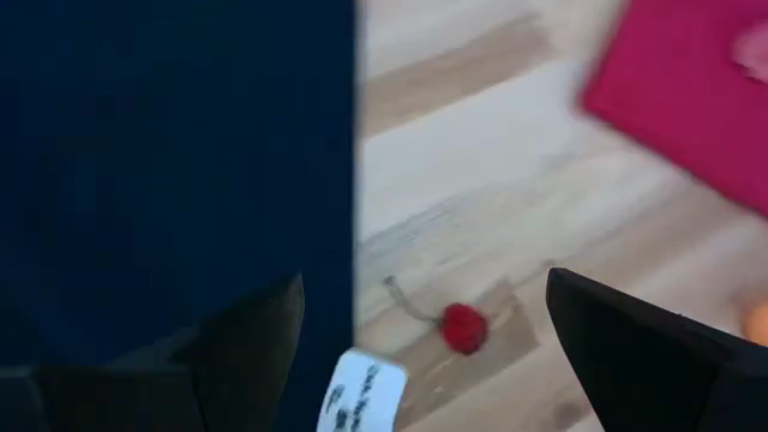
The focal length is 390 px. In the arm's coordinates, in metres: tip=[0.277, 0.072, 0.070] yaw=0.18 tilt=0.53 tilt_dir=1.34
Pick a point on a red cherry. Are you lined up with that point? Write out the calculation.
Red cherry: at (462, 327)
Spot straight below the gripper: (372, 281)
Error right in the picture ≈ 0.038 m
Error up in the picture ≈ -0.021 m
Picture right, in the arm's axes = (cos(yaw), sin(yaw)) = (cos(0.18), sin(0.18)) = (0.984, 0.179)
Picture up, in the arm's axes = (-sin(yaw), cos(yaw)) = (-0.179, 0.984)
Move = error right × picture right + error up × picture up = 0.038 × (0.984, 0.179) + (-0.021) × (-0.179, 0.984) = (0.041, -0.014) m
Target = tip + move = (0.277, 0.072) + (0.041, -0.014) = (0.318, 0.058) m
Distance to move = √(0.041² + (-0.014)²) = 0.043 m
Lined up (within 0.02 m)? 0.043 ≥ 0.02, so no
